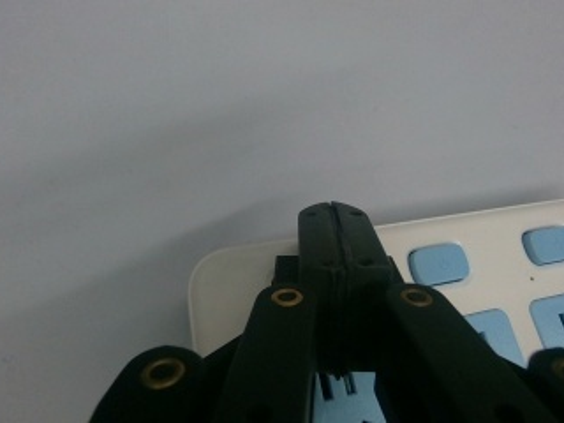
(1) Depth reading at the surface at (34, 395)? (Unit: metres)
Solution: 0.118m
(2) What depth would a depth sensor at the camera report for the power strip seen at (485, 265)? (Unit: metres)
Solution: 0.117m
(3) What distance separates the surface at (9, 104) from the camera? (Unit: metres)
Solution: 0.148m
